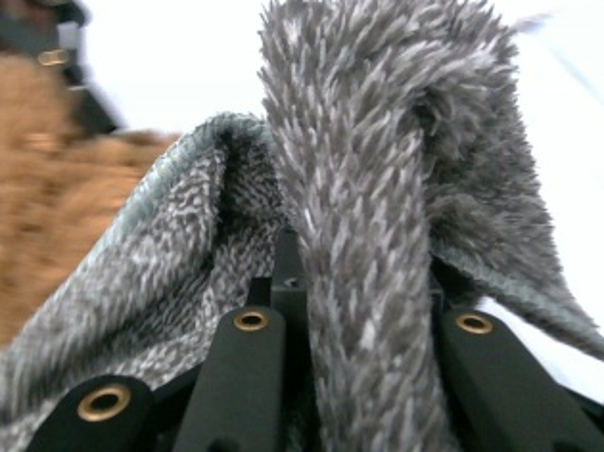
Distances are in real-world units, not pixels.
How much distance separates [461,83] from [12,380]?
0.342 feet

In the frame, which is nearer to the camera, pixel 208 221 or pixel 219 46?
pixel 208 221

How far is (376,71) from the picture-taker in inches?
2.93

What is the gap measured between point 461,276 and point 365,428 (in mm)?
48

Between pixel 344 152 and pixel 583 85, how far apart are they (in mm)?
275

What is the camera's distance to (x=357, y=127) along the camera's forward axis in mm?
73

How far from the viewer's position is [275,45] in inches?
3.11

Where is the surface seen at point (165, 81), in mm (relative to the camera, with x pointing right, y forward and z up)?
(-104, 316, 111)

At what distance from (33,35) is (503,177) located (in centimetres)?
16.0

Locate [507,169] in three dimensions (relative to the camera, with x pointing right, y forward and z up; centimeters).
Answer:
(4.6, 9.4, 1.3)

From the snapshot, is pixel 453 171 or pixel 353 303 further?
pixel 453 171

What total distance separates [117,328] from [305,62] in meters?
0.068

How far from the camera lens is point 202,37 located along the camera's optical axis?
0.334 metres

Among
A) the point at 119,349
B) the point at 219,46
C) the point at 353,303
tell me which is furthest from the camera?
the point at 219,46

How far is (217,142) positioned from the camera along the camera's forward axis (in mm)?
98

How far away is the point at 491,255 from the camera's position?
0.093 meters

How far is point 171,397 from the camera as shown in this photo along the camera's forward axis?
67 mm

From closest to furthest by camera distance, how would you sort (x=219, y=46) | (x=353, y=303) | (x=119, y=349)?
(x=353, y=303) → (x=119, y=349) → (x=219, y=46)

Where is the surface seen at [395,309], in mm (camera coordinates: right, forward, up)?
(15, 67, -13)

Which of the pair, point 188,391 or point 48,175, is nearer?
point 188,391

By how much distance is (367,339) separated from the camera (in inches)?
2.62

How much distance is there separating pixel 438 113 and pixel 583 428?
0.055m

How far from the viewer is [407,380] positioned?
6.4 cm
